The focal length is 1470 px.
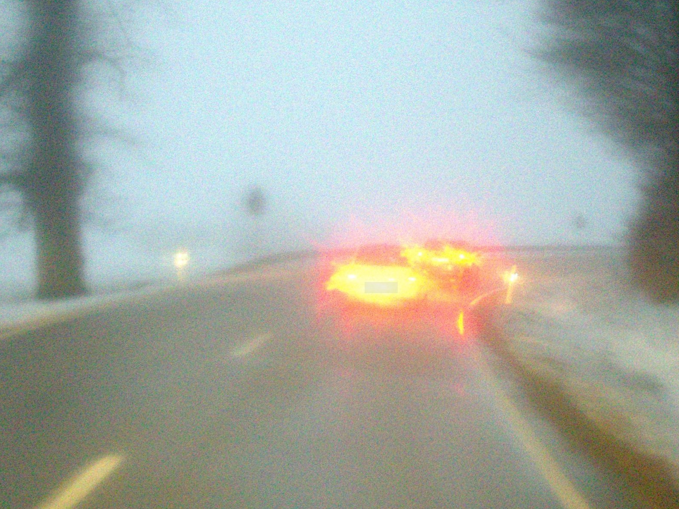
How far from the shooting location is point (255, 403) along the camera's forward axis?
44.4 ft

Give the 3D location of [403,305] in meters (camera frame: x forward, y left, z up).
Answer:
(29.65, -1.29, -1.01)

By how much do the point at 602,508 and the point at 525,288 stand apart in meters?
27.9

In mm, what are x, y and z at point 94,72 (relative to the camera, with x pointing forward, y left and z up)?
(37730, 6268, 4611)

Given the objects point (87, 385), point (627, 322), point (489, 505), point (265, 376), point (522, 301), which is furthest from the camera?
point (522, 301)

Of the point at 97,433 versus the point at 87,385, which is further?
the point at 87,385

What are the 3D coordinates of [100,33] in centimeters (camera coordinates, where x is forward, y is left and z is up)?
(3802, 614, 566)

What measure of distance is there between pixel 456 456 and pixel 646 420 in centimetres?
269

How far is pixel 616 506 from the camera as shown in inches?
337

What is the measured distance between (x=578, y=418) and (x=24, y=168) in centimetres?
2664

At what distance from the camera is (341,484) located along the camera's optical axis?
30.5 ft

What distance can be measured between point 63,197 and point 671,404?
24444mm

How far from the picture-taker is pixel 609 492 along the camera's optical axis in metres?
9.30

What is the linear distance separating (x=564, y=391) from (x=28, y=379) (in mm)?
5449

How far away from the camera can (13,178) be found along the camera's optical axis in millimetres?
37716

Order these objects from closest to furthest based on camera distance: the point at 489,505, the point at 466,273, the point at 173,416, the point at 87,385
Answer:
the point at 489,505
the point at 173,416
the point at 87,385
the point at 466,273

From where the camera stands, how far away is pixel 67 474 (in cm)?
920

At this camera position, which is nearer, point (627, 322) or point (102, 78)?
point (627, 322)

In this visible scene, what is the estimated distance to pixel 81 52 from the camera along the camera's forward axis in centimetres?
3775

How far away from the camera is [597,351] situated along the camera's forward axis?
21.9 meters

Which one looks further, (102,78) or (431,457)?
(102,78)

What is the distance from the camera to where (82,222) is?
3727cm

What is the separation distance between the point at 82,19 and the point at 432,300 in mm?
13624
